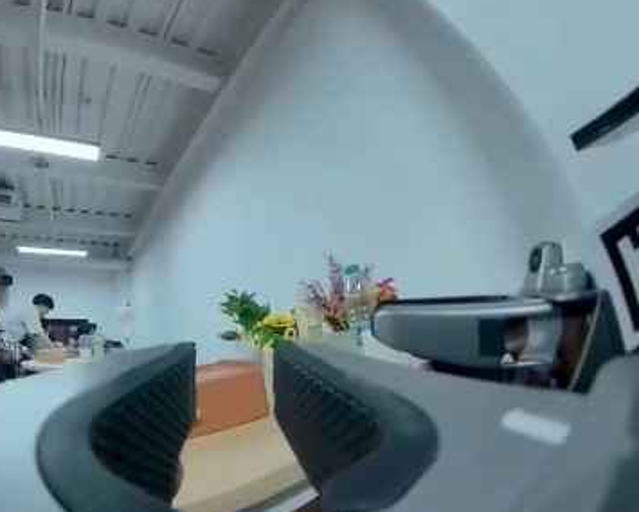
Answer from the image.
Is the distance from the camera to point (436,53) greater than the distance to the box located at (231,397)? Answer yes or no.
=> Yes.
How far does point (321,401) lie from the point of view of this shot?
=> 0.08 m.
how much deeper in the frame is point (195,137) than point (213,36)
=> 0.61 m.
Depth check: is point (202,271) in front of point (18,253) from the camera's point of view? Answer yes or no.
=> Yes.
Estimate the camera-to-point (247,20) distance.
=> 1.60 m.
